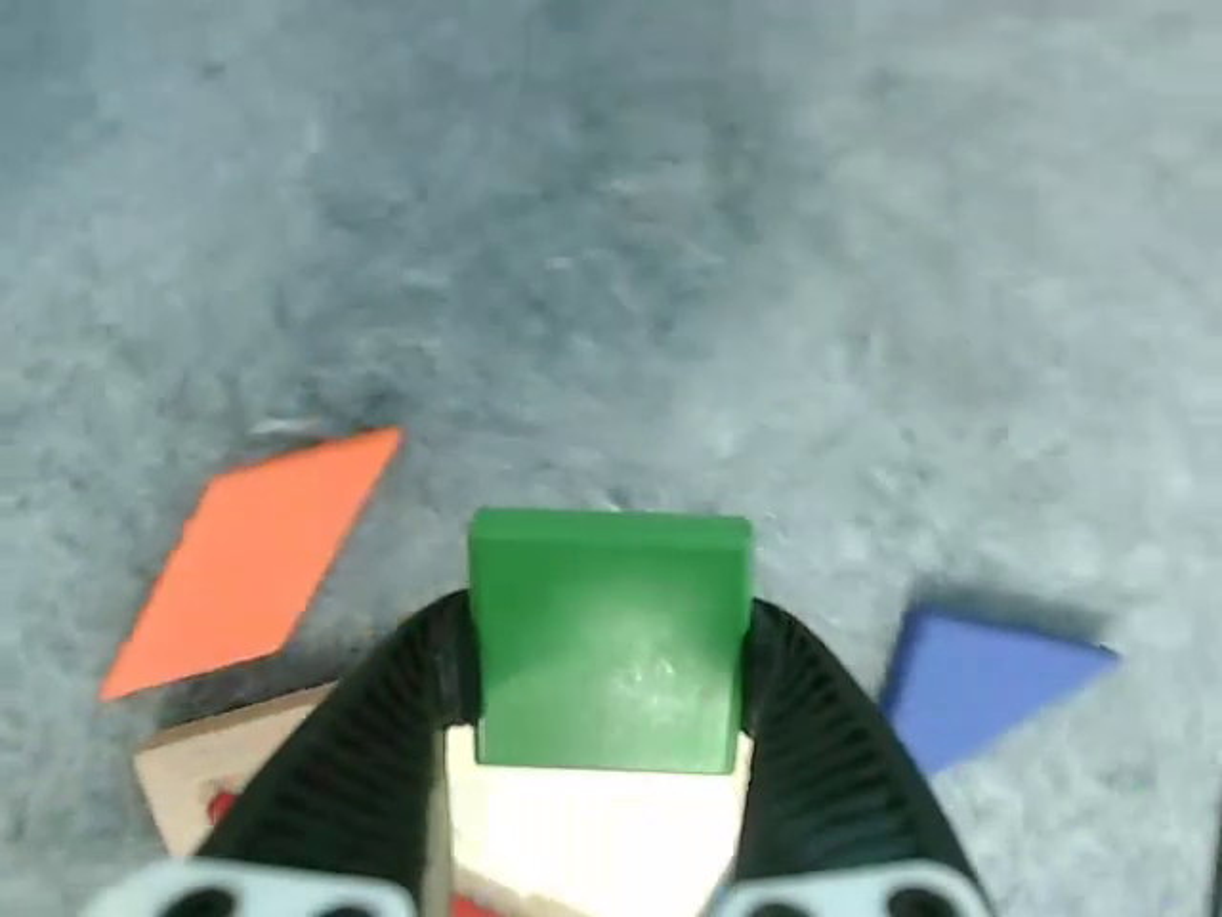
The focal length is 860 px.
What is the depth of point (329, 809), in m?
0.081
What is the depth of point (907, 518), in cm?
18.3
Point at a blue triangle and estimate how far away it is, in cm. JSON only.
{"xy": [982, 677], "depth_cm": 18.2}
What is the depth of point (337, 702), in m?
0.094
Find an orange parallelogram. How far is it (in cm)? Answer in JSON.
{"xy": [251, 558], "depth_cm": 16.0}
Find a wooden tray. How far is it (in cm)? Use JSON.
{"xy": [188, 780], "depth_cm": 16.7}
